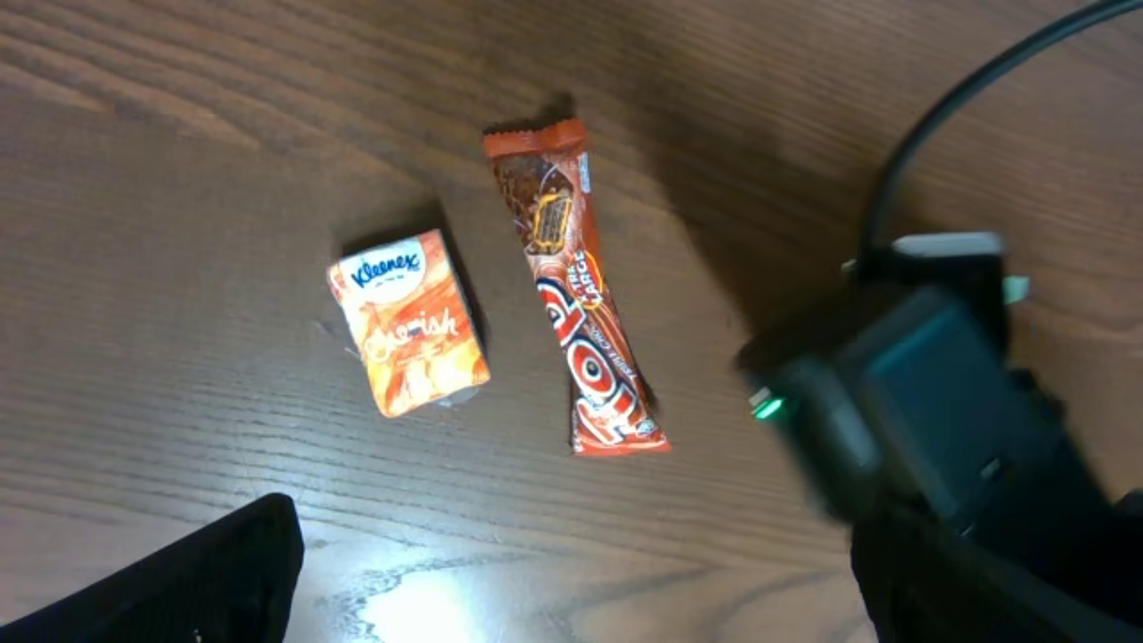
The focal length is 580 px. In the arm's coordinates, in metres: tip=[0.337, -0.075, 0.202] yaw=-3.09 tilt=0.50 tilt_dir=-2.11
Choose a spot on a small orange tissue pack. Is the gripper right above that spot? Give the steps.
Small orange tissue pack: at (395, 284)
Where the gripper would land: (458, 379)
Error right in the image ~ -0.028 m
Error up in the image ~ 0.042 m
Image right, in the arm's axes = (cos(yaw), sin(yaw)) = (cos(-3.09), sin(-3.09)) = (-0.999, -0.052)
Image up, in the arm's axes = (-sin(yaw), cos(yaw)) = (0.052, -0.999)
Move = error right * image right + error up * image up = -0.028 * (-0.999, -0.052) + 0.042 * (0.052, -0.999) = (0.030, -0.041) m
New position = tip + move = (0.337, -0.075) + (0.030, -0.041) = (0.367, -0.116) m
Distance to move = sqrt(0.030**2 + (-0.041)**2) = 0.051 m
Lined up (within 0.02 m)? 0.051 >= 0.02, so no
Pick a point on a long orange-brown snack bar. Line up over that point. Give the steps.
Long orange-brown snack bar: at (538, 158)
Where the gripper would land: (458, 379)
Error right in the image ~ 0.038 m
Error up in the image ~ 0.104 m
Image right, in the arm's axes = (cos(yaw), sin(yaw)) = (cos(-3.09), sin(-3.09)) = (-0.999, -0.052)
Image up, in the arm's axes = (-sin(yaw), cos(yaw)) = (0.052, -0.999)
Move = error right * image right + error up * image up = 0.038 * (-0.999, -0.052) + 0.104 * (0.052, -0.999) = (-0.033, -0.106) m
New position = tip + move = (0.337, -0.075) + (-0.033, -0.106) = (0.304, -0.181) m
Distance to move = sqrt((-0.033)**2 + (-0.106)**2) = 0.111 m
Lined up before the move (within 0.02 m)? 0.111 >= 0.02, so no
